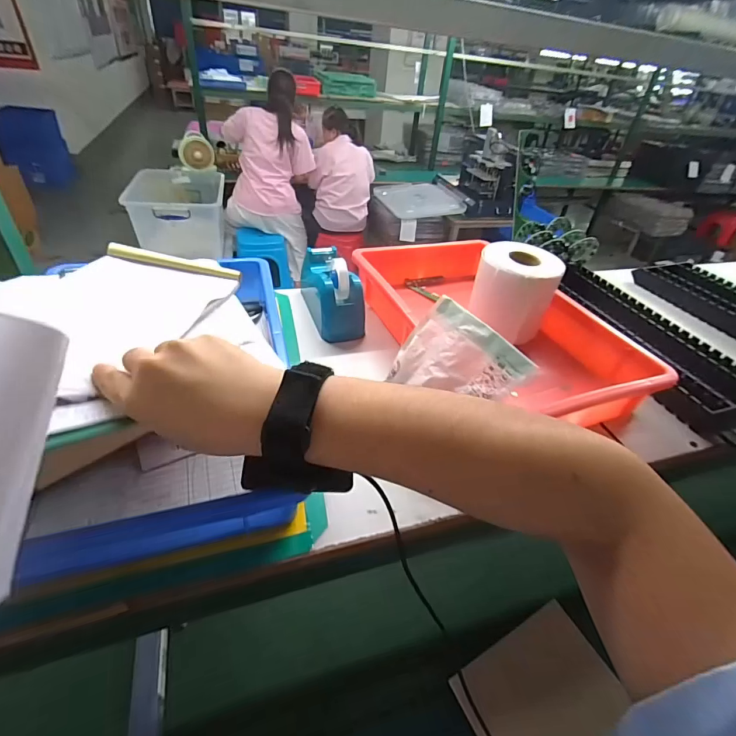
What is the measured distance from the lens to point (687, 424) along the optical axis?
0.447 meters

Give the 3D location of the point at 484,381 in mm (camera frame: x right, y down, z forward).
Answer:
(106, 11, 353)

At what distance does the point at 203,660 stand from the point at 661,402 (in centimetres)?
69.9

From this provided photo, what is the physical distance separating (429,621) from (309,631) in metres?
0.179

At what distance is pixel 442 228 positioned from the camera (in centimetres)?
246.3

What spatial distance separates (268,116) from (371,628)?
248.9cm

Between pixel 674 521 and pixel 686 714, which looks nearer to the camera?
pixel 686 714

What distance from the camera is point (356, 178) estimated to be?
8.227ft

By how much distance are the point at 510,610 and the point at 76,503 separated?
520 mm

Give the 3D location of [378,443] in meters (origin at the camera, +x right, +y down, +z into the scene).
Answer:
(0.006, 0.040, 0.214)

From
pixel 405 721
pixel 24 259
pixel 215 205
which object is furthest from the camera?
pixel 215 205

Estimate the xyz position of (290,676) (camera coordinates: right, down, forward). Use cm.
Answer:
(-10.8, 43.6, 58.5)

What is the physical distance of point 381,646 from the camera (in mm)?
599

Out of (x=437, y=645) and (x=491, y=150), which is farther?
(x=491, y=150)

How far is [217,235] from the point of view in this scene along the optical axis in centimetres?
221.6

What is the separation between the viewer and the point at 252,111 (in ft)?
7.216

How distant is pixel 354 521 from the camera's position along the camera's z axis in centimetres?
32.8

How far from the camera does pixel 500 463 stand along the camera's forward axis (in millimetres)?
201

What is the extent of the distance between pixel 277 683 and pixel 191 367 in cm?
56.5

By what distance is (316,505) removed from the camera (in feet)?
1.097

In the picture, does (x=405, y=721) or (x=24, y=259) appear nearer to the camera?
(x=24, y=259)

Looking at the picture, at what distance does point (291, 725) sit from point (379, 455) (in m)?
0.563

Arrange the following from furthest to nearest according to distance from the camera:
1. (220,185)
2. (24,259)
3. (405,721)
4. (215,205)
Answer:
(220,185), (215,205), (405,721), (24,259)
